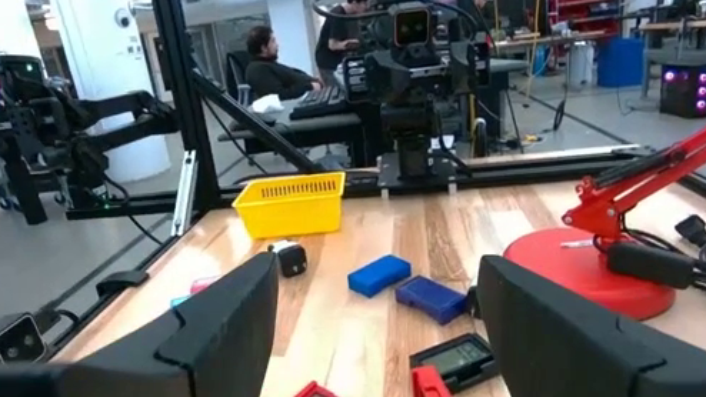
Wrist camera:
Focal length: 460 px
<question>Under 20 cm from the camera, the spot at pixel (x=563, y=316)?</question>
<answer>Yes.</answer>
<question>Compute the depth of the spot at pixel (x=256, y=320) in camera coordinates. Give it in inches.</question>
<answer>Depth: 3.4 in.</answer>
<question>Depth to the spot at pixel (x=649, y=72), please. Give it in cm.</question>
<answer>Maybe 438.4 cm.</answer>
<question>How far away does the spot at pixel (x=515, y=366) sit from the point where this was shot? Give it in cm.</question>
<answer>It's 9.0 cm away.</answer>
